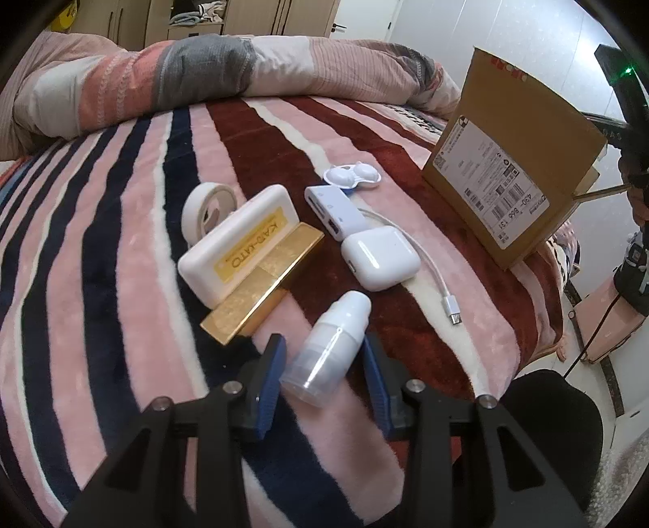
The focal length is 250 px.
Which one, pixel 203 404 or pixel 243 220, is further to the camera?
pixel 243 220

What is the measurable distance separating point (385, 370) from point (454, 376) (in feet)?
0.26

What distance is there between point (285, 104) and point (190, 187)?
1.061 ft

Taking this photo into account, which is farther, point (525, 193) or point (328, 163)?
point (328, 163)

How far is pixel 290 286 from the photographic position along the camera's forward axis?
14.5 centimetres

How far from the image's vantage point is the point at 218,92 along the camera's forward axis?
13.97 inches

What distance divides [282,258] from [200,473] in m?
0.11

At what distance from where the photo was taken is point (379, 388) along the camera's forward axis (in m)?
0.08

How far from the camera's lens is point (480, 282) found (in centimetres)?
18.9

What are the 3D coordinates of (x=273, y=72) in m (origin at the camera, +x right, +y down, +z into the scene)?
(-0.098, -0.397, 0.358)

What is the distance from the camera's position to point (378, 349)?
0.344 feet

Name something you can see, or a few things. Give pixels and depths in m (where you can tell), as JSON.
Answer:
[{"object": "white cap", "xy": [329, 345], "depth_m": 0.107}, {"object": "yellow label", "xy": [239, 244], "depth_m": 0.130}, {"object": "gold bar", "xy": [266, 280], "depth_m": 0.128}, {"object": "tape roll", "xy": [209, 207], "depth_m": 0.127}, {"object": "dark round seat", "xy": [548, 410]}]

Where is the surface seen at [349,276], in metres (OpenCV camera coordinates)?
(0.017, 0.001, 0.159)

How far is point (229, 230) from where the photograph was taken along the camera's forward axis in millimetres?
126

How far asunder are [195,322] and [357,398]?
3.65 inches

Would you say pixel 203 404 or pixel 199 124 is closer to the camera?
pixel 203 404

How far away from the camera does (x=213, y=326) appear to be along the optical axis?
0.11 meters

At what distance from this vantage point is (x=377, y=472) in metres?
0.10
